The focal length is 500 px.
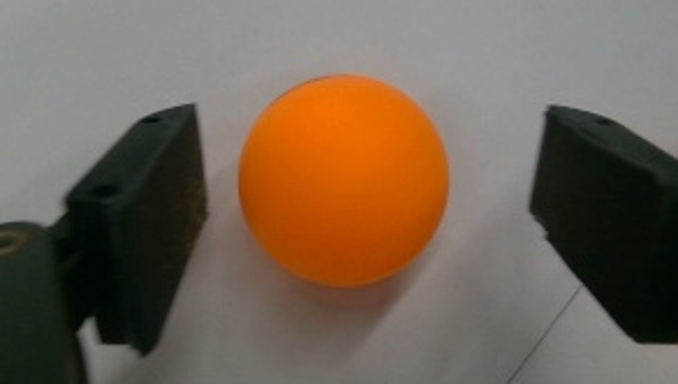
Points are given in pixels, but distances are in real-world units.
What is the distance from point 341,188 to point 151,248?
0.099 feet

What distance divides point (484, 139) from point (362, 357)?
0.063 meters

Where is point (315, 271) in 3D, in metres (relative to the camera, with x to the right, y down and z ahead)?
(-0.004, 0.014, 0.090)

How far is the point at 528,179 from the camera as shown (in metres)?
0.128

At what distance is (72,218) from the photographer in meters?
0.065

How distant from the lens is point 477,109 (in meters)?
0.133

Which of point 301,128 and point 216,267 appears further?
point 216,267

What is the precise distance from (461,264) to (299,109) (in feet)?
0.186

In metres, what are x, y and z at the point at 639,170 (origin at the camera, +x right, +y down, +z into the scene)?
(0.043, -0.003, 0.072)

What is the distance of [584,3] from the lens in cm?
15.4

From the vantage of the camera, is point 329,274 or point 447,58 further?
point 447,58

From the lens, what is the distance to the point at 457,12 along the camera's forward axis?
144mm

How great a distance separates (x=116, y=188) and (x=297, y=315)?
52 mm

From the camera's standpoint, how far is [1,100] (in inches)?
4.42

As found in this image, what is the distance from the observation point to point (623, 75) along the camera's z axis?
146 millimetres

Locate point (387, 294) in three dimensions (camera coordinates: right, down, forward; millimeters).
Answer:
(11, 23, 111)

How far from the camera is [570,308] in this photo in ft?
0.385

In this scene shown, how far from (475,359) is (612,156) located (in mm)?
54

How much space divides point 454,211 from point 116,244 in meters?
0.080

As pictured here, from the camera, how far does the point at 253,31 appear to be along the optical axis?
0.130 m

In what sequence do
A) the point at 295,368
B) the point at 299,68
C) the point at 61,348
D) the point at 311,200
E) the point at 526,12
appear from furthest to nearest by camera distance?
the point at 526,12 > the point at 299,68 > the point at 295,368 > the point at 311,200 > the point at 61,348

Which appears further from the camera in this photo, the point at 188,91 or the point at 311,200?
the point at 188,91

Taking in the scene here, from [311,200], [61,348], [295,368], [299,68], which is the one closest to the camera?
[61,348]
